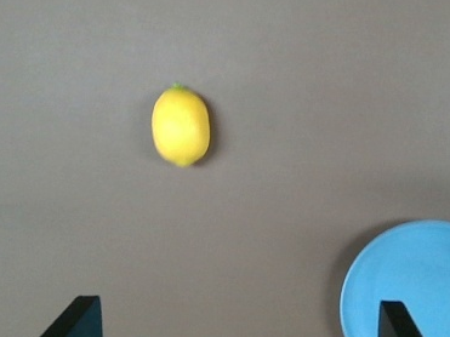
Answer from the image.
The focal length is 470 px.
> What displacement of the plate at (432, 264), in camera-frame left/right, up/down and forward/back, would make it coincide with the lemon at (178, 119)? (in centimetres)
left: 28.7 centimetres, up: 16.7 centimetres, back: 3.8 centimetres
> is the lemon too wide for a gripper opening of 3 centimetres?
yep
